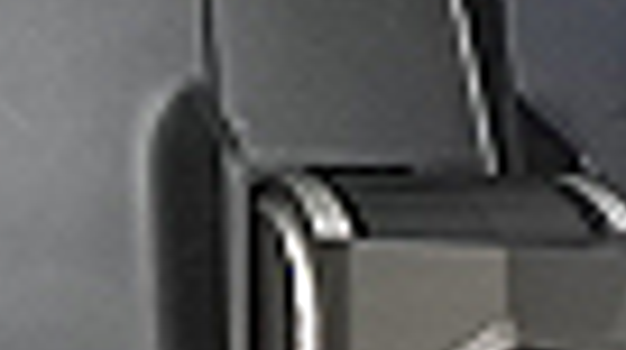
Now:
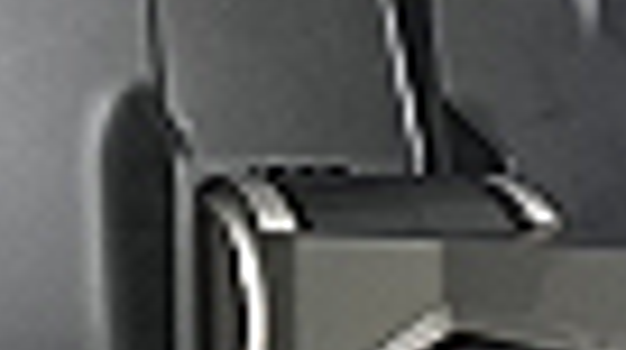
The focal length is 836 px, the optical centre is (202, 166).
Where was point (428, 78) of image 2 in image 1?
[500, 74]
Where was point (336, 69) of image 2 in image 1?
[399, 64]
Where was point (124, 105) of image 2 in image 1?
[178, 106]
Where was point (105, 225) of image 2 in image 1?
[155, 228]
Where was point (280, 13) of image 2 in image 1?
[341, 7]
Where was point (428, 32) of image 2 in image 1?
[500, 26]
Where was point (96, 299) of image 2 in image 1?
[145, 304]
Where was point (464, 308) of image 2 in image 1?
[531, 322]
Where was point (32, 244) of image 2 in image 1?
[80, 247]
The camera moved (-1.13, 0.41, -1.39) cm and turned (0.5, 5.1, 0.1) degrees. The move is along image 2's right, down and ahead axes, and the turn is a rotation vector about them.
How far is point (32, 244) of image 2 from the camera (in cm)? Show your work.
In image 1: (80, 247)
Lens distortion: small
Corrected for the turn = (80, 247) rotated by (-0.5, -5.1, -0.1) degrees = (3, 256)
Parallax in x = 3 - 32 = -29 px
Pixels from centre = 3 - 202 = -199 px
Depth = (focal length × move right - pixels from centre × move ahead) / parallax = (836 × (-1.13) - (-199) × (-1.39)) / (-29) = (-944.68 - 276.61) / (-29) = -1221.29 / (-29) = 42.1 cm
